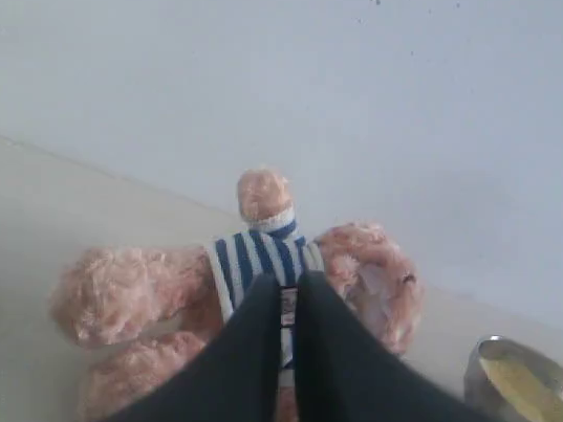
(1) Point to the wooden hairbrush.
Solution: I don't see a wooden hairbrush.
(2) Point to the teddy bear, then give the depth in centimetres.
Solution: [262, 262], 41.2 centimetres
